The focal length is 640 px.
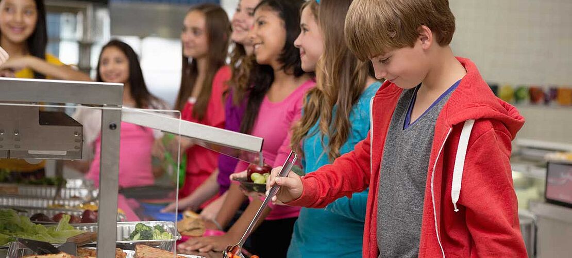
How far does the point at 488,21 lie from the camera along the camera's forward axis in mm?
5430

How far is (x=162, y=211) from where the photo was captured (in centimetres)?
228

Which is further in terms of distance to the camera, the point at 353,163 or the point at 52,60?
the point at 52,60

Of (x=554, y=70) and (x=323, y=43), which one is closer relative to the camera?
(x=323, y=43)

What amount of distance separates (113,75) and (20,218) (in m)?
2.09

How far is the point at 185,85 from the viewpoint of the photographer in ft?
12.4

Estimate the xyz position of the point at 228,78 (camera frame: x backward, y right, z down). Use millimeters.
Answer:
(-3395, -304, -265)

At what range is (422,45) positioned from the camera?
137cm

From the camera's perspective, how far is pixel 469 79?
4.37 ft

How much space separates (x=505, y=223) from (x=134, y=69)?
282cm

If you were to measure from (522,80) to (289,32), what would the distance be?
3629mm

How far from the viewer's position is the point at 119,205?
7.60ft

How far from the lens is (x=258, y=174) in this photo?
5.67 feet

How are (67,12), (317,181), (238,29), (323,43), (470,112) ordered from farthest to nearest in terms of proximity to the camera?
(67,12) → (238,29) → (323,43) → (317,181) → (470,112)

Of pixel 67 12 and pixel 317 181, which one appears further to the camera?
pixel 67 12

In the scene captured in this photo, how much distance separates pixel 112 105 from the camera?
1.17 metres

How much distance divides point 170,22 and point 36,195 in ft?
10.5

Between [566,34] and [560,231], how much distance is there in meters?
2.91

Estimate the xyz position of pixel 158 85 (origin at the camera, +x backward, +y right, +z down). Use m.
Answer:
(-5.62, -1.11, -0.38)

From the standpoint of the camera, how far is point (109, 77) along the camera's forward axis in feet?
12.1

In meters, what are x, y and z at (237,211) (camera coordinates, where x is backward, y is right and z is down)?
(-2.71, -0.21, 0.35)

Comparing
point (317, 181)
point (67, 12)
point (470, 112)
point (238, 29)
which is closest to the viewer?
point (470, 112)

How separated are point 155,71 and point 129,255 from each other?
430 centimetres
